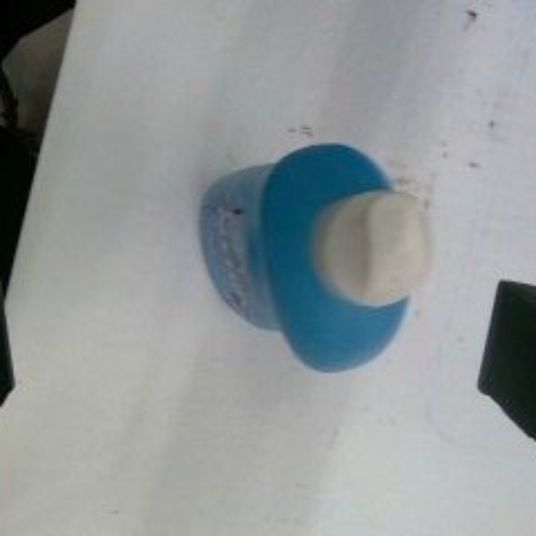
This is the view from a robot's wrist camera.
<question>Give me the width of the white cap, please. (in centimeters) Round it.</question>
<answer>about 3 centimetres</answer>
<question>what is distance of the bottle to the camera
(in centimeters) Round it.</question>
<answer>about 15 centimetres</answer>
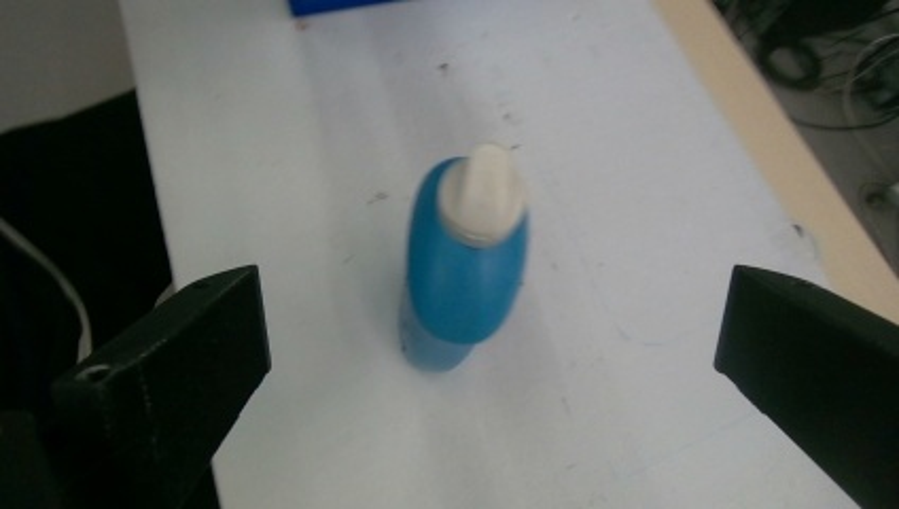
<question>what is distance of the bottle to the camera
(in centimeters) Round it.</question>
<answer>about 18 centimetres</answer>
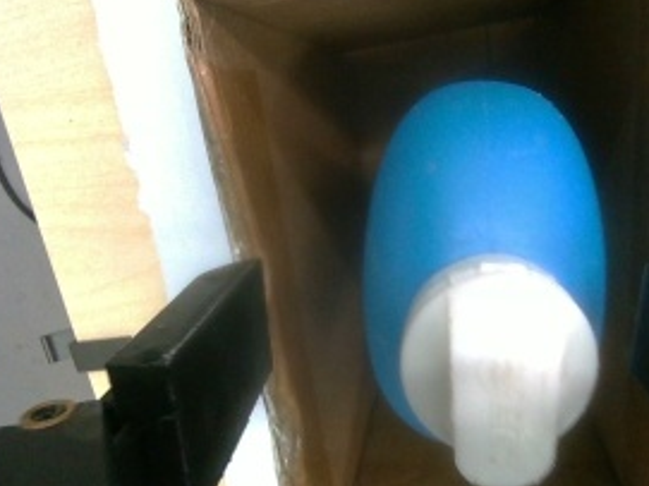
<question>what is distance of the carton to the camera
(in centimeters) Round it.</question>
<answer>about 25 centimetres</answer>
